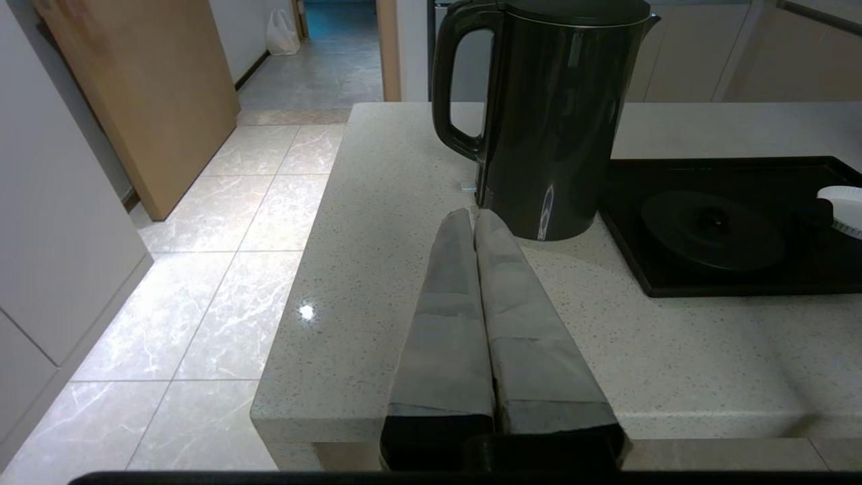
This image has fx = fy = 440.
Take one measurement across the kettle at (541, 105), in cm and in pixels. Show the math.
True size: about 18.4 cm
Opposite edges: (433, 69), (615, 130)
Apparent size = sqrt((615 - 433)^2 + (130 - 69)^2) = 192 px
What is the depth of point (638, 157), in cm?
63.1
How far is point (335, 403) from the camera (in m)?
0.332
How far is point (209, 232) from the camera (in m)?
1.939
